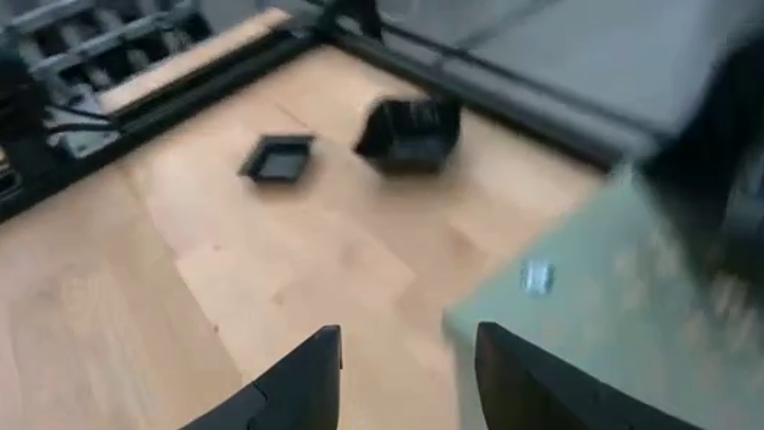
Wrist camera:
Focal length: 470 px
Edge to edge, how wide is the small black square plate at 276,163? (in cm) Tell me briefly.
Around 5.8 cm, I'd say.
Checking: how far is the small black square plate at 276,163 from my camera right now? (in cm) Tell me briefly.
That's 44.6 cm.
